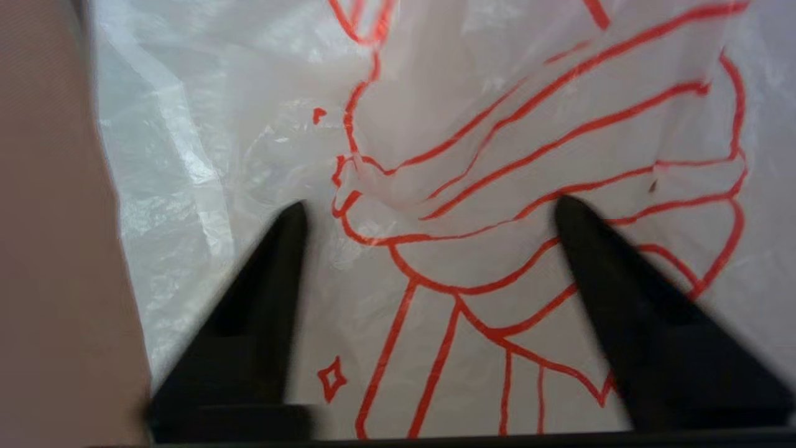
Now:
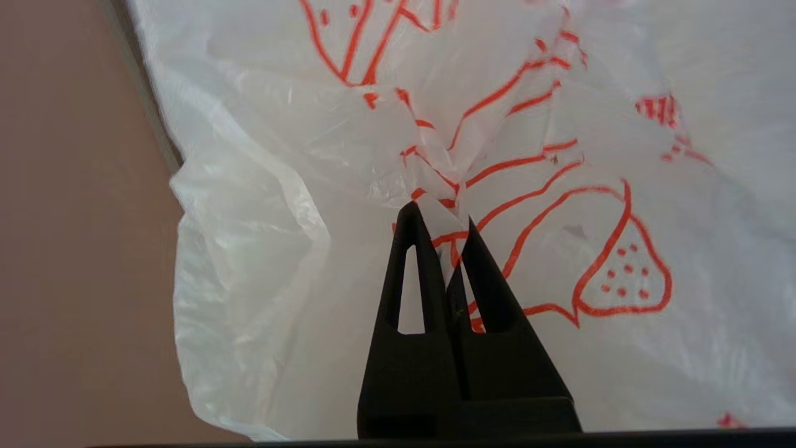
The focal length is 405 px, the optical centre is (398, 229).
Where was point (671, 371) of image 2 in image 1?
out of view
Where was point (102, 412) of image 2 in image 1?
out of view
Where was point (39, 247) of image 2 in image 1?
out of view
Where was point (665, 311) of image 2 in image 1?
out of view
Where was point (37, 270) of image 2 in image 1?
out of view
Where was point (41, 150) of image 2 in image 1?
out of view
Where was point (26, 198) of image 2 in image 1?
out of view
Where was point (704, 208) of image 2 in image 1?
out of view
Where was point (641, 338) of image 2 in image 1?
out of view
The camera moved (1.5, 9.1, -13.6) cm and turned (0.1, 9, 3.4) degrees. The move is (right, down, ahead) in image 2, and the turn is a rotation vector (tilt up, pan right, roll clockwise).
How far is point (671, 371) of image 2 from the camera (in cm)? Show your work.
In image 1: out of view, so can't triangulate
Depth: about 20.2 cm
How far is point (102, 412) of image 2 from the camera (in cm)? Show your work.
In image 1: out of view, so can't triangulate
Depth: about 33.1 cm
